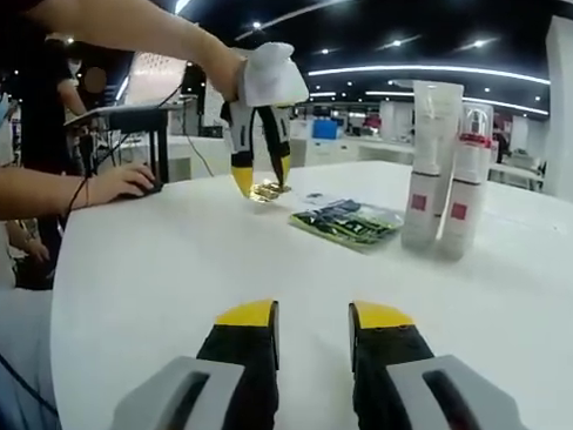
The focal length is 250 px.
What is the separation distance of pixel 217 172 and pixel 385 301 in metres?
2.061

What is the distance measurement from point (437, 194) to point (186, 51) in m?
0.355

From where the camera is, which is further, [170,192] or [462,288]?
[170,192]

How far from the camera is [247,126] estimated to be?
30.5cm

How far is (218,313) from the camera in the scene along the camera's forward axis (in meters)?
0.160

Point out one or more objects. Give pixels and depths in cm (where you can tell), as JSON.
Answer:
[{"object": "white tabletop", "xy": [544, 307]}, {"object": "small gold packet", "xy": [268, 192], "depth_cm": 36.4}]

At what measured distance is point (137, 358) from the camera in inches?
4.29

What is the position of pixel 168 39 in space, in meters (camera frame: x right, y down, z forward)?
(-0.162, -0.220, 0.235)

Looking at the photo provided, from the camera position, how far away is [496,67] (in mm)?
2642

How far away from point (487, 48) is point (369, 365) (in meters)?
4.659

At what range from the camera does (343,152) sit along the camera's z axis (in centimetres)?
270.0

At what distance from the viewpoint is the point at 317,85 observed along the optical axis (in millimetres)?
4930

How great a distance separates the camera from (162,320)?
14.5cm

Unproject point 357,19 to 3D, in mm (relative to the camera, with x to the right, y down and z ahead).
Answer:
(1020, -3012, 2836)

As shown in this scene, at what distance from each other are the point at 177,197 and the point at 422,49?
480.2 centimetres

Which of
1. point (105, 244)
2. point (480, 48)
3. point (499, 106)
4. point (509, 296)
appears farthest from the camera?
point (499, 106)

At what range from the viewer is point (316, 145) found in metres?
2.982

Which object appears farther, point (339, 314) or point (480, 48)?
point (480, 48)
